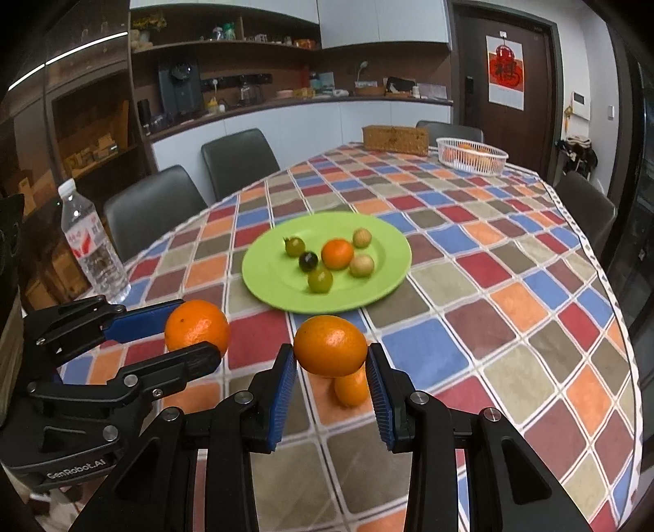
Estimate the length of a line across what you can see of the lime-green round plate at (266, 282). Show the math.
Real span ≈ 21.6 cm
Edge pixels: (241, 272), (412, 253)
Apparent span = √((412 - 241)² + (272 - 253)²) = 172 px
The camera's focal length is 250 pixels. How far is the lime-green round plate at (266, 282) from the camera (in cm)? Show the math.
Distance = focal length × real span / apparent span = 250 × 21.6 / 172 = 31.4 cm
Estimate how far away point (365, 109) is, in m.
1.649
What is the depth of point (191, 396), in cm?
19.6
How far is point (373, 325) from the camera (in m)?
0.250
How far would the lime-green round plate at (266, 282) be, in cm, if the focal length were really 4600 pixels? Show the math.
Distance = focal length × real span / apparent span = 4600 × 21.6 / 172 = 577.7 cm
